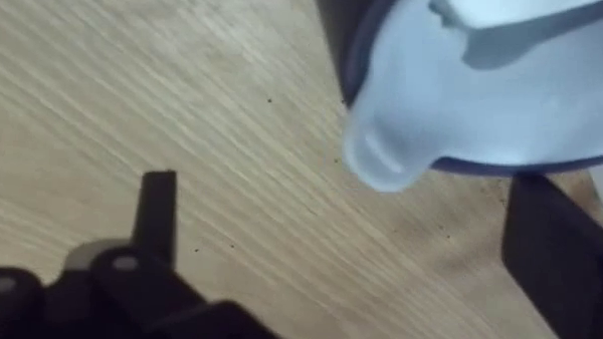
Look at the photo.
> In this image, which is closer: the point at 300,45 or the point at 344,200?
Between the point at 300,45 and the point at 344,200, the one closer to the camera is the point at 300,45.
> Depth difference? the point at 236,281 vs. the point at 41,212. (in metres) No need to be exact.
The range offset of the point at 236,281 beyond the point at 41,212 is 0.08 m.
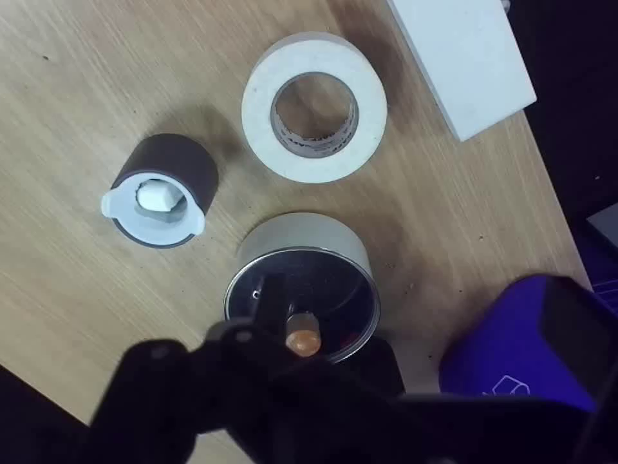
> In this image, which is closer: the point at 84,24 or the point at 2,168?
Between the point at 84,24 and the point at 2,168, the one closer to the camera is the point at 84,24.
